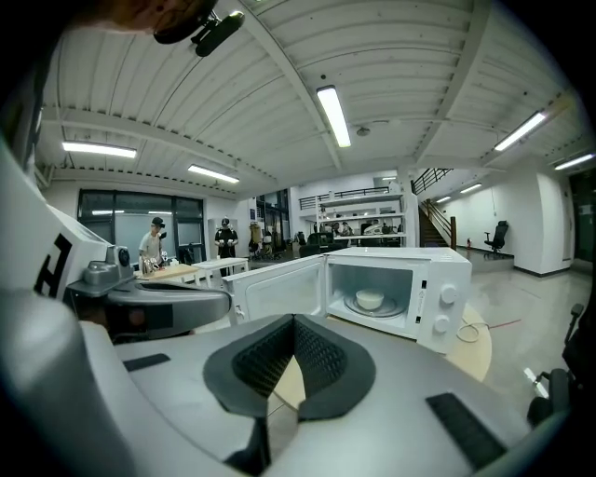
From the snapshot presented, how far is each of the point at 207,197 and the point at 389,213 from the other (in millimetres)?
5086

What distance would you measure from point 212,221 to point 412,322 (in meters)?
4.738

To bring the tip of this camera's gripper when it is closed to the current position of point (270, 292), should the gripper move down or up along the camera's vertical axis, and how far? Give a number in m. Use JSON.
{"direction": "down", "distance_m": 0.066}

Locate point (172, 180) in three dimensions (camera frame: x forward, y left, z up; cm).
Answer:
(292.8, 336.2, 175.9)

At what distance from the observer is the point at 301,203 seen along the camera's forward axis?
549.9cm

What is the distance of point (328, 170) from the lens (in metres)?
3.486

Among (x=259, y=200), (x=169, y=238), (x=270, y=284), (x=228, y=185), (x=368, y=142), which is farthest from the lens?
(x=259, y=200)

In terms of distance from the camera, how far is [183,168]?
2557 millimetres

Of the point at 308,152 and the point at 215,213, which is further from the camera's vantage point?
the point at 215,213

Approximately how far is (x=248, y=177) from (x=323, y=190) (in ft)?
9.266

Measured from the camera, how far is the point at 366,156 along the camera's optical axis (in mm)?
2839

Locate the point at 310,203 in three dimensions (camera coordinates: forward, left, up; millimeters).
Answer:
(5423, -602, 1613)

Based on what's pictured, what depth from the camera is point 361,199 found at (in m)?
2.853

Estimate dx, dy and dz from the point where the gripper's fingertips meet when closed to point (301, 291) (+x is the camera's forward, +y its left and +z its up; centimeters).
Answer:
(32.5, -2.6, -9.5)

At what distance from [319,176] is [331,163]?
492mm

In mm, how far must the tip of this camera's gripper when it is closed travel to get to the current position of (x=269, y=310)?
262

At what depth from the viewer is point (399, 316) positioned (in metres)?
0.377

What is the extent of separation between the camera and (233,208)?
4.774 m

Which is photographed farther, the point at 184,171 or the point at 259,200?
the point at 259,200

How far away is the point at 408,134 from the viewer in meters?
1.827

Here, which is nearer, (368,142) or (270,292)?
(270,292)

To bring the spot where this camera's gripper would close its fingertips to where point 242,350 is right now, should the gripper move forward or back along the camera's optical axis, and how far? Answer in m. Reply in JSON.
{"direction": "back", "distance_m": 0.053}

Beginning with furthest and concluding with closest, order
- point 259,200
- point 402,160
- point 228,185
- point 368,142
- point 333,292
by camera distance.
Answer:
point 259,200 > point 228,185 > point 402,160 > point 368,142 > point 333,292

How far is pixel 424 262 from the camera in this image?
0.280 metres

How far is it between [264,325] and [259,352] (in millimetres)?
22

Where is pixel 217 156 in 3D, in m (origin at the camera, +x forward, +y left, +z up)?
(2.302, 1.535, 1.723)

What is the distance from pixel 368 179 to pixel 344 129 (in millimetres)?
3329
